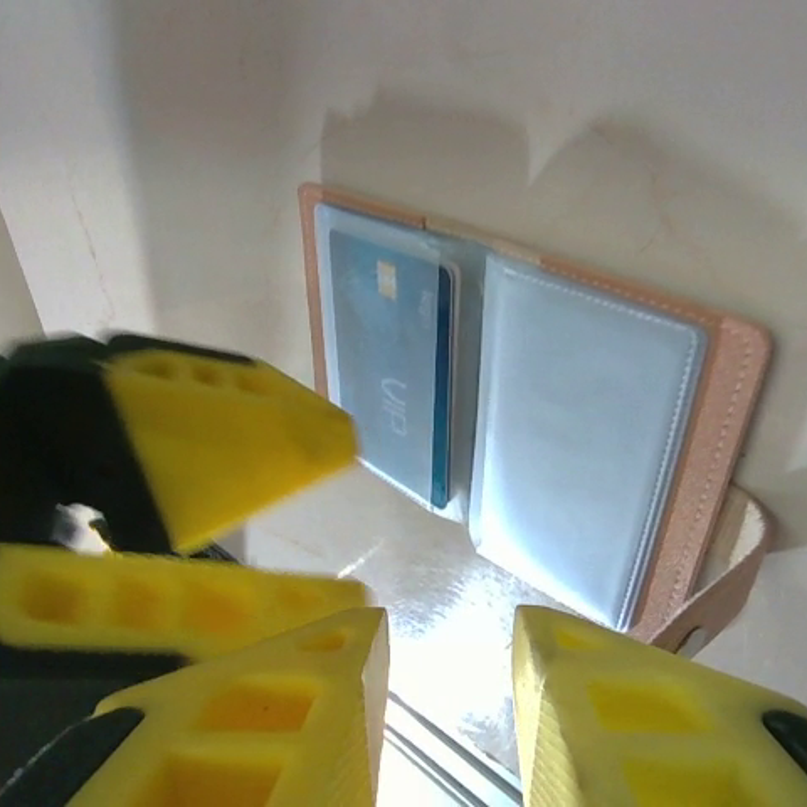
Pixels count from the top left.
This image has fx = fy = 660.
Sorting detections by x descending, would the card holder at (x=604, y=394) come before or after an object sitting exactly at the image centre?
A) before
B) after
A)
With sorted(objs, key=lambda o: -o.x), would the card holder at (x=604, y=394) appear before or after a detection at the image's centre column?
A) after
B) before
B)
